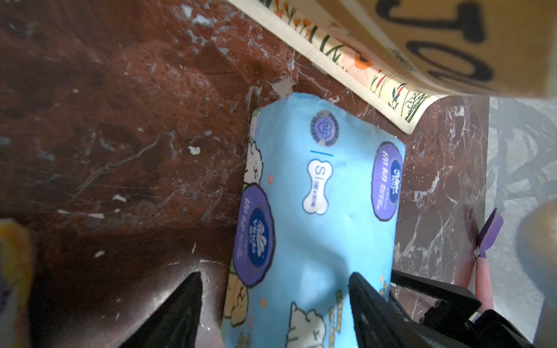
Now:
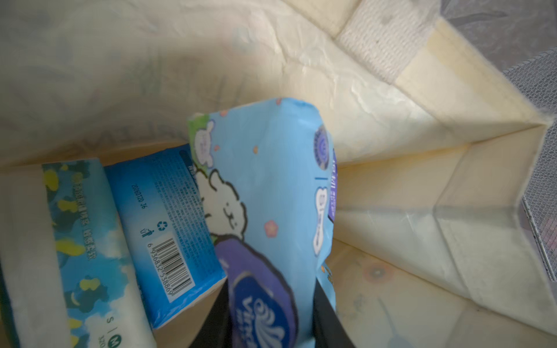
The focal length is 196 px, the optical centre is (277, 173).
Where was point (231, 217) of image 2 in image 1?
moved
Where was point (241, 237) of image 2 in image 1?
moved
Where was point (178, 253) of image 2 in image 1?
out of view
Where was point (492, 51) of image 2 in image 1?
out of view
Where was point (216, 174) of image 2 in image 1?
moved
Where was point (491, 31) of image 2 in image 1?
out of view
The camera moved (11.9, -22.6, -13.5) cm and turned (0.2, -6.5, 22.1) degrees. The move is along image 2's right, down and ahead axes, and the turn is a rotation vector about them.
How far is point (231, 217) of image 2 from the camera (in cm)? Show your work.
Same point in image 1: it moved, so can't triangulate
Estimated depth: about 6.3 cm
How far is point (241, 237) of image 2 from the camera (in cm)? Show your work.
Same point in image 1: it moved, so can't triangulate
Estimated depth: about 6.2 cm
